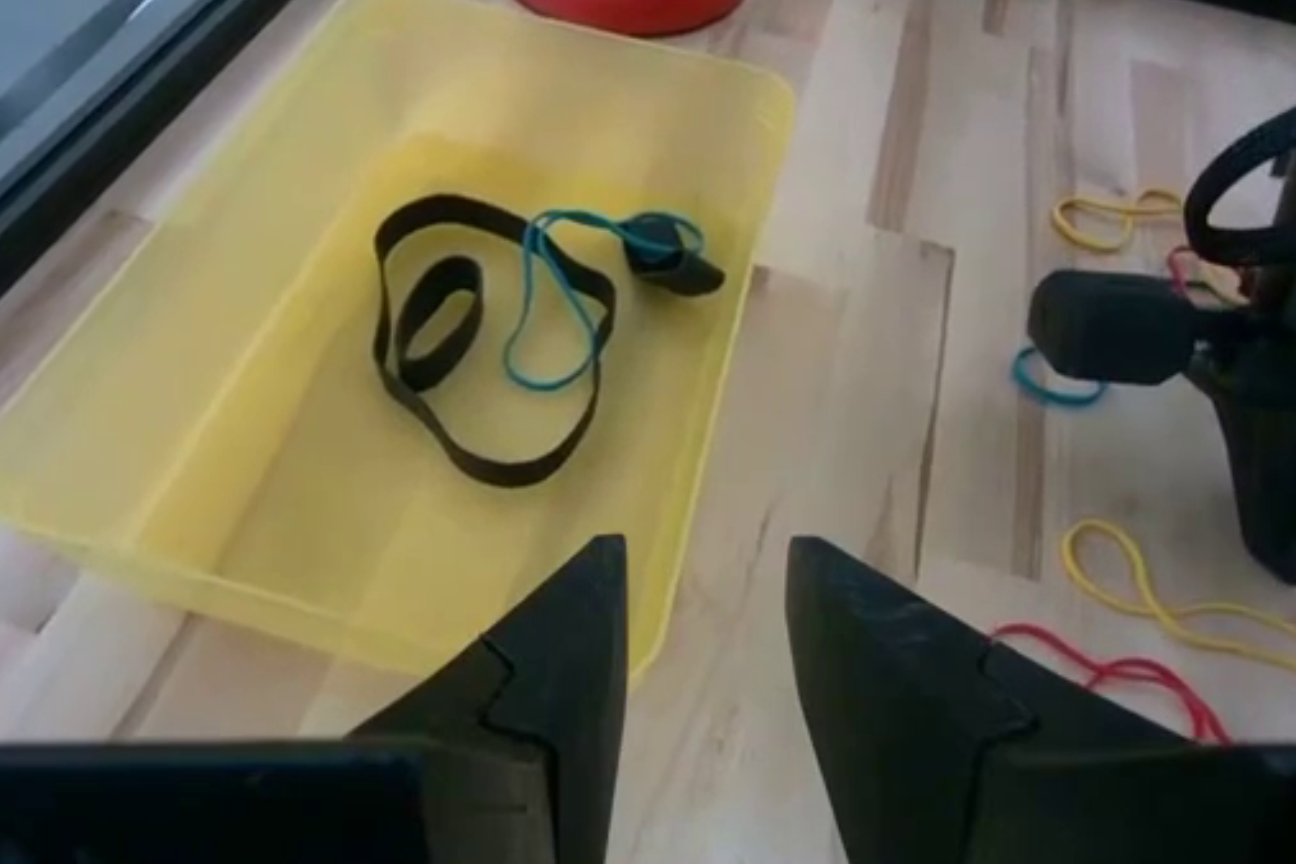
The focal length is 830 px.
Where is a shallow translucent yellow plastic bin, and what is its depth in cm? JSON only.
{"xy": [200, 453], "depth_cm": 28.9}
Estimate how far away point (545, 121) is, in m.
0.373
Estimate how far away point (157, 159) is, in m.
0.362
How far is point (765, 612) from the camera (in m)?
0.278
